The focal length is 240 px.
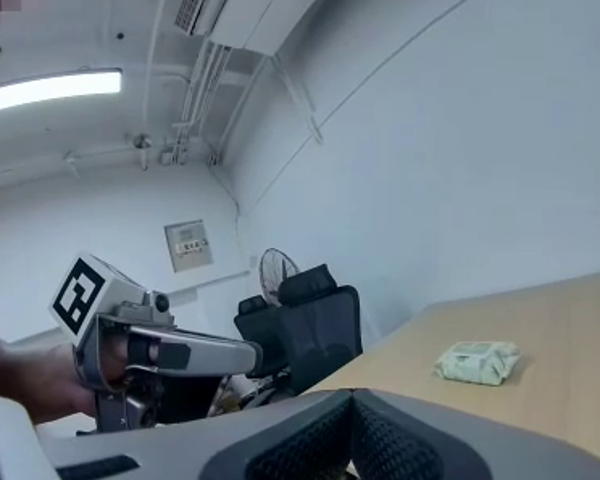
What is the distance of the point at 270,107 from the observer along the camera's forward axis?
233.6 cm

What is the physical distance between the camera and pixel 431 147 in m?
1.098

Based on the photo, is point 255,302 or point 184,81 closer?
point 184,81

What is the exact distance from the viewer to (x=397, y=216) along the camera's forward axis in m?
1.336

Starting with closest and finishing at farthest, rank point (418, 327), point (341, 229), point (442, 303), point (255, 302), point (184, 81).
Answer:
point (418, 327)
point (442, 303)
point (341, 229)
point (184, 81)
point (255, 302)

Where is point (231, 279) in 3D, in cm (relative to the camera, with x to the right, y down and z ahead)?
(-88.1, 48.8, 312.2)

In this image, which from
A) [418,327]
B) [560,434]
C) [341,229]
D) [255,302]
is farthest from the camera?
[255,302]

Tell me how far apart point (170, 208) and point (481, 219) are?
321.7 centimetres

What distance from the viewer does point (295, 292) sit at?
1352 millimetres

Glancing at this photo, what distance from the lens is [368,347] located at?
1.697 metres

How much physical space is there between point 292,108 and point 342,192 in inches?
37.35

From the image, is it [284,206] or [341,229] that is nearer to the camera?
[341,229]

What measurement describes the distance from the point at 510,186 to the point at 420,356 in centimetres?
83.3

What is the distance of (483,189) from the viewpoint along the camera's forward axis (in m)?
0.908

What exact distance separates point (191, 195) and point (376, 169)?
8.448ft

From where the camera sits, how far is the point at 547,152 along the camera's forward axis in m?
0.651

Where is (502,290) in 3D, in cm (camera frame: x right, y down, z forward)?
(92.4, 21.6, 85.9)

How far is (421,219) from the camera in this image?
120.2 cm

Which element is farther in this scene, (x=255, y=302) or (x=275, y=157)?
(x=255, y=302)

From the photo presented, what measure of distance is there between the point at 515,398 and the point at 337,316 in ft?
3.242

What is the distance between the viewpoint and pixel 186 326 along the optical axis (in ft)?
8.898

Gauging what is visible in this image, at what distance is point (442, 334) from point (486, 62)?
1.225m

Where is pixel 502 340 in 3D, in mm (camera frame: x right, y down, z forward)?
(544, 269, 480)
